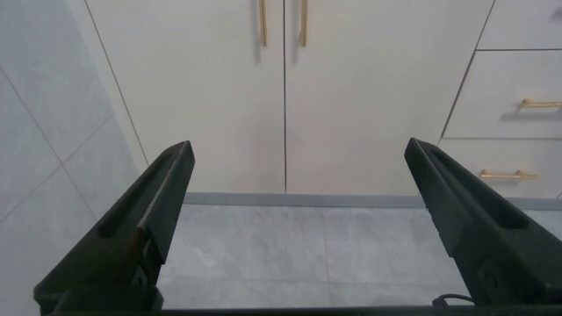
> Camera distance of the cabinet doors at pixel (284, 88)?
It's roughly 26.9 inches from the lens.
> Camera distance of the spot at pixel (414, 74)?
It's roughly 25.7 inches from the lens.
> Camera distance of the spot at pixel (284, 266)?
It's roughly 34.4 inches from the lens.
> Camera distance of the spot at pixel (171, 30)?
It's roughly 23.7 inches from the lens.
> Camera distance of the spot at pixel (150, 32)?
It's roughly 23.8 inches from the lens.
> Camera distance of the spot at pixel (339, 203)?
It's roughly 40.4 inches from the lens.
